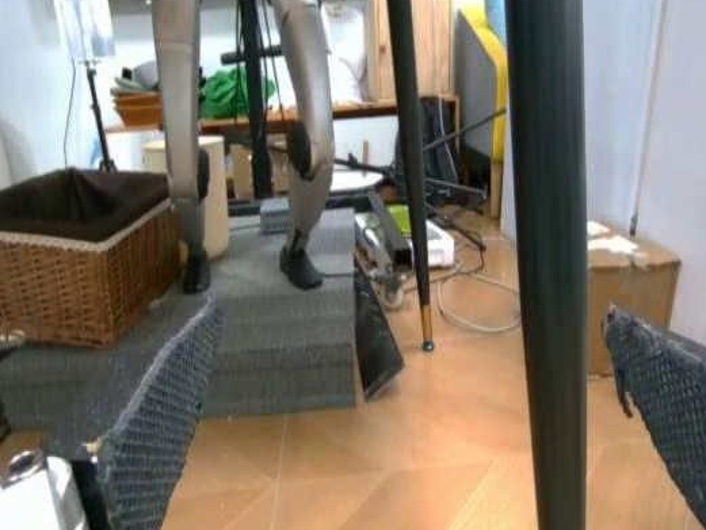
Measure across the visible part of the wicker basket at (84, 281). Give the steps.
Actual span ≈ 45.8 cm
Edge pixels: (45, 174), (107, 344)
Span in the image = √((107 − 45)² + (344 − 174)²) = 181 px
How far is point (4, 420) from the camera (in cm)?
96.9
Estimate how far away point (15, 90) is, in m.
2.36
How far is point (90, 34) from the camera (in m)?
1.84
